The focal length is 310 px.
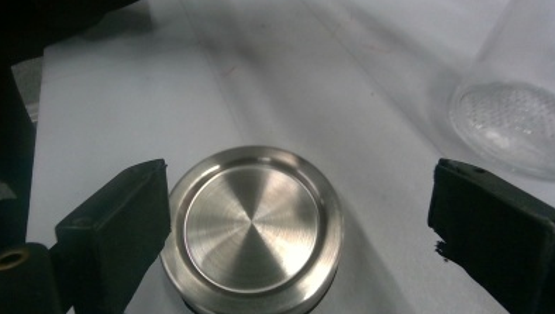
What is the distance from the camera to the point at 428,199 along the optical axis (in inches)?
5.70

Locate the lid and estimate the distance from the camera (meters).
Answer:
[251,231], 0.117 meters

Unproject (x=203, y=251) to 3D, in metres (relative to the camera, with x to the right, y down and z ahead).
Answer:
(-0.027, 0.035, 0.113)

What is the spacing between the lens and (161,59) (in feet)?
0.68

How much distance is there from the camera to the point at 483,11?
241 mm

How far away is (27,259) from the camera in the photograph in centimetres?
5.3

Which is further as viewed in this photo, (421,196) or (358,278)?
(421,196)

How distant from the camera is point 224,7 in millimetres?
247

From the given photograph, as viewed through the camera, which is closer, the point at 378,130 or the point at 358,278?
the point at 358,278

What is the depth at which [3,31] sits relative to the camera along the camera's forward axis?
22.0 cm

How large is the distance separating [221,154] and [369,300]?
8.5 cm

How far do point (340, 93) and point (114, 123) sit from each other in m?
0.13

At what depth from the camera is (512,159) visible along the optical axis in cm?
15.8

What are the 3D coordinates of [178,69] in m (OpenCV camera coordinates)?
(-0.066, -0.058, 0.202)

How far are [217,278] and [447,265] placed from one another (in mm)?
93

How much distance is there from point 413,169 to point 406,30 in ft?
0.42

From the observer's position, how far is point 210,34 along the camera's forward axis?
0.23 meters

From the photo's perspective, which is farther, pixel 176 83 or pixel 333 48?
pixel 333 48
